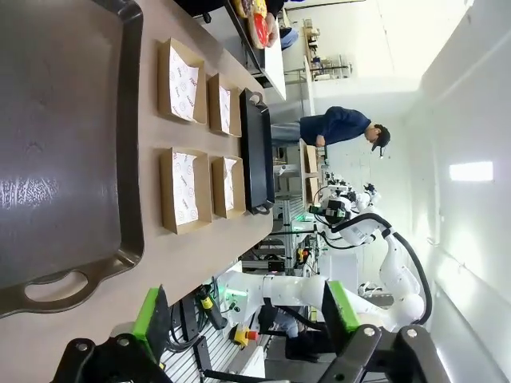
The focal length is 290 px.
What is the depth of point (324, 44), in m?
4.10
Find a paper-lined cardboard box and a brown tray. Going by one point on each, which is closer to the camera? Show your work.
Paper-lined cardboard box: at (172, 171), depth ≈ 45.7 cm
Brown tray: at (72, 217), depth ≈ 28.3 cm
Depths: 28.3 < 45.7
Closer to the camera: brown tray
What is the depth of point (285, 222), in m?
2.65
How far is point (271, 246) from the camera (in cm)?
268.2
